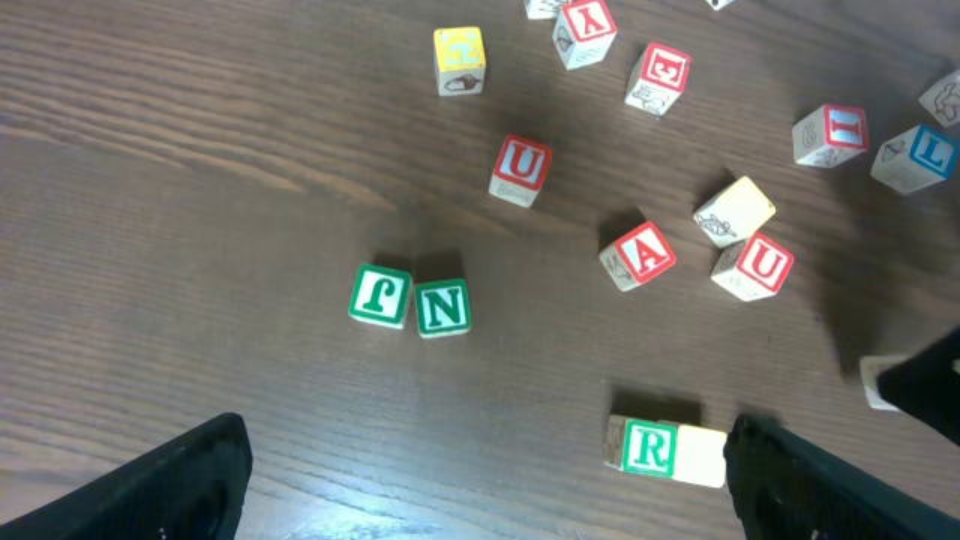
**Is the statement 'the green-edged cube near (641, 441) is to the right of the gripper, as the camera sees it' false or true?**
True.

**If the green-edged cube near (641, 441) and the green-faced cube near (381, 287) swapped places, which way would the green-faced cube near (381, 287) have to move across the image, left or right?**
Right.

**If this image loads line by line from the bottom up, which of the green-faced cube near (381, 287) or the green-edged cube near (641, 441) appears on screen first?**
The green-edged cube.

